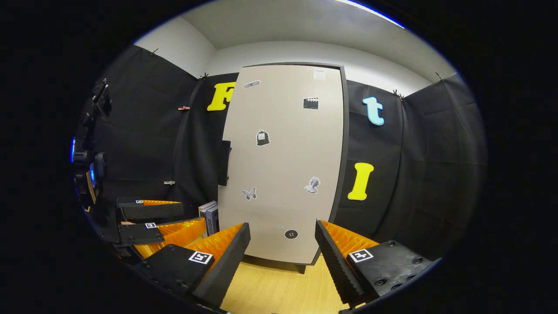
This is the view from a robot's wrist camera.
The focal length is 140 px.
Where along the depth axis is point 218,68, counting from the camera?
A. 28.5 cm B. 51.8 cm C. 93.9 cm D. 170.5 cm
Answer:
C
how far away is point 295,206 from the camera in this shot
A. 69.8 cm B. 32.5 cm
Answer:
B
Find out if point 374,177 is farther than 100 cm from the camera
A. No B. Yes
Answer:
A
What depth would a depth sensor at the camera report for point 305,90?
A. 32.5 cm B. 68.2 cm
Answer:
A
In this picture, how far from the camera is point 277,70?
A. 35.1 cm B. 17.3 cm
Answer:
A
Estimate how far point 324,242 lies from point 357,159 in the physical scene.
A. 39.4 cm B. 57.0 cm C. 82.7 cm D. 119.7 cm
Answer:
C
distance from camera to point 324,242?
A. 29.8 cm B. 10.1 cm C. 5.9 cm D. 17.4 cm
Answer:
B
